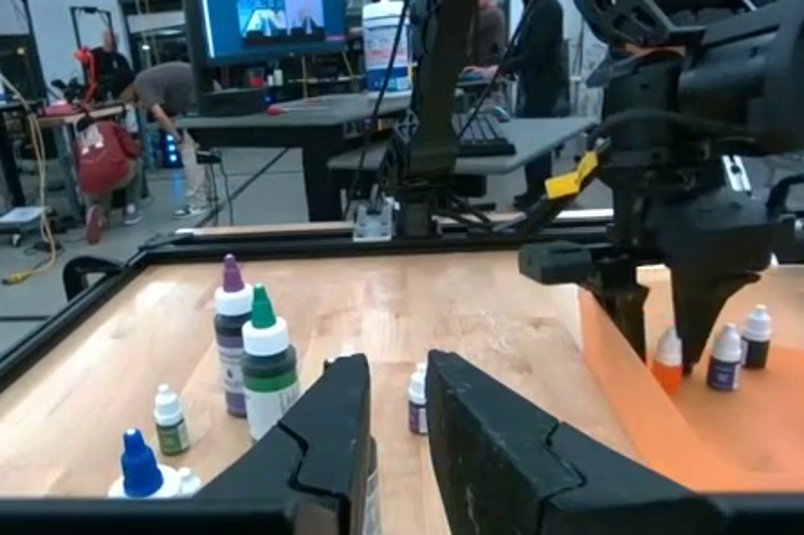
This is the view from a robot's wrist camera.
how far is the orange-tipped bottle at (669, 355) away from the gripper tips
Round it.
about 38 centimeters
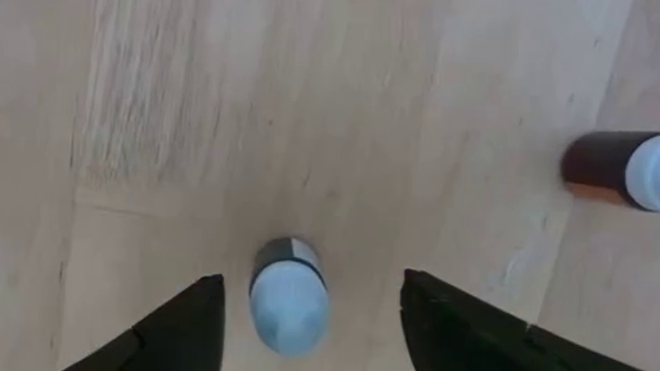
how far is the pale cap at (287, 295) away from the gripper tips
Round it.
about 2 centimeters
